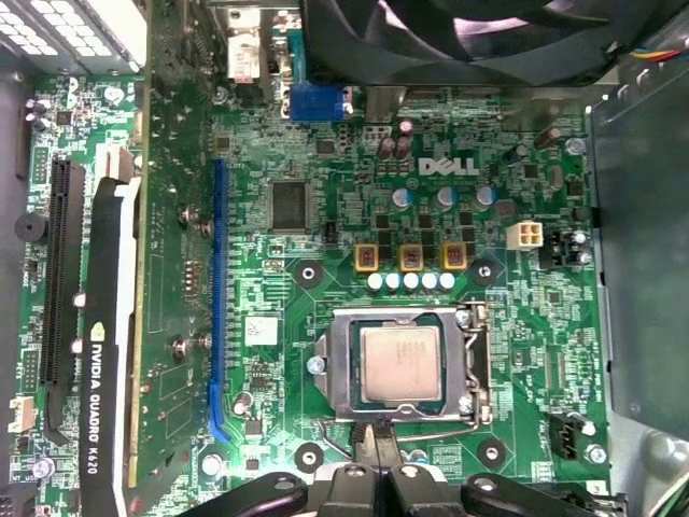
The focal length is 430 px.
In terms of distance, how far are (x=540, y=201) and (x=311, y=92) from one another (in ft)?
0.359

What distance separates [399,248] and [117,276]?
105mm

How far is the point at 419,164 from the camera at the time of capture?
0.615 ft

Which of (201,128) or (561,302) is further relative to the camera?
(561,302)

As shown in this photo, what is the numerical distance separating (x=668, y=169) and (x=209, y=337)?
0.592 ft

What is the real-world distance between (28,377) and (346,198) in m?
0.150

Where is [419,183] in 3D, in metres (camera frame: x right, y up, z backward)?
(0.033, 0.035, -0.187)

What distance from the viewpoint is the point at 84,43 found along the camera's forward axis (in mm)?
166

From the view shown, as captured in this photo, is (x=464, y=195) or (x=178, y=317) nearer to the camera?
(x=178, y=317)

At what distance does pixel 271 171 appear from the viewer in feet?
0.606

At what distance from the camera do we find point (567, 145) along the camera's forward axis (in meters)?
0.189

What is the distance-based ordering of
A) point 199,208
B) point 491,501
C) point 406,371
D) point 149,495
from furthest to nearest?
point 406,371 > point 199,208 > point 149,495 > point 491,501

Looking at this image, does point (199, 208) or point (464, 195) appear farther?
point (464, 195)

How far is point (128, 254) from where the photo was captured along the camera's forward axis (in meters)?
0.109

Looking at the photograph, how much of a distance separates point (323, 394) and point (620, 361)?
0.129 m

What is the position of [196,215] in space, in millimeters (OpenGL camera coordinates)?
(-51, 16, -146)

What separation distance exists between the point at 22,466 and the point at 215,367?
89 mm

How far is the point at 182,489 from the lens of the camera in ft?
0.557

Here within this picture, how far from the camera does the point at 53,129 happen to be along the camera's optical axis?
183mm

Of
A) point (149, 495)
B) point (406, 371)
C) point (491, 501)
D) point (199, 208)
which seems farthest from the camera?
point (406, 371)

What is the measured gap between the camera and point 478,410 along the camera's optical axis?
175 millimetres

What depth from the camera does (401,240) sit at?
18.3 centimetres

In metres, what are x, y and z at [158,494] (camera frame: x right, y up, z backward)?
(-0.056, -0.069, -0.126)
